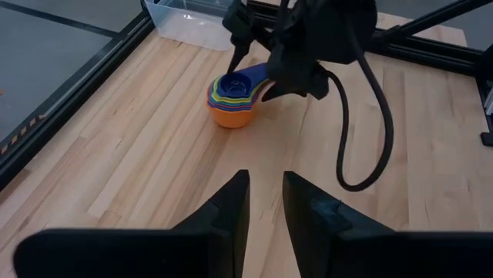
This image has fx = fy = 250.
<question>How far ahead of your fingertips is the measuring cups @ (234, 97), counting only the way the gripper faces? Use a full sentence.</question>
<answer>Depth-wise, along the approach, the measuring cups @ (234, 97) lies in front of the fingers by 0.288 m.</answer>
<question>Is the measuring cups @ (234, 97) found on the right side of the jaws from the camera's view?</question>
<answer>No</answer>
